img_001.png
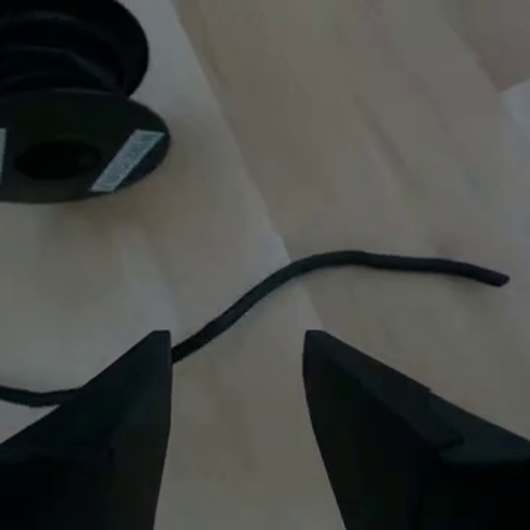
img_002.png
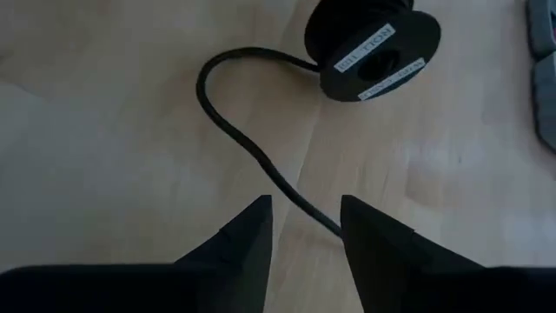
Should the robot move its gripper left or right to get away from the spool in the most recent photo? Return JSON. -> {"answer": "left"}
